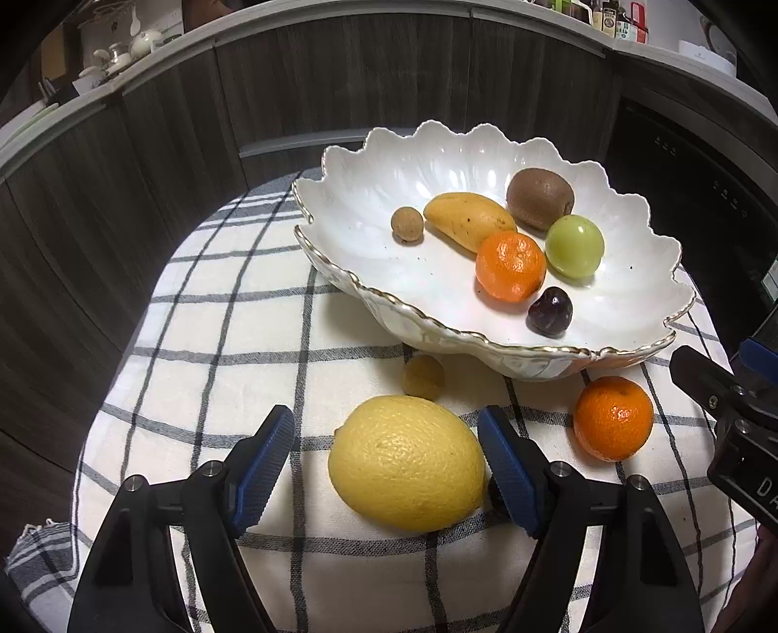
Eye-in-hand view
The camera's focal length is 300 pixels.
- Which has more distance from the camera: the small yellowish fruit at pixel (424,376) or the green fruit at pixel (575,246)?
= green fruit
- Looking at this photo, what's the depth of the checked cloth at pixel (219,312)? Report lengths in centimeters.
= 20
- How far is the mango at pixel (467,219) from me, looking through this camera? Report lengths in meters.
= 0.20
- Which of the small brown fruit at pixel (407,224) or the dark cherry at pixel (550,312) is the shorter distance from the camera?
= dark cherry
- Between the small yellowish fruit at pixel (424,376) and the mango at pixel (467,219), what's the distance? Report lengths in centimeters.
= 12
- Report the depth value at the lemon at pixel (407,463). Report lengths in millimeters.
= 89
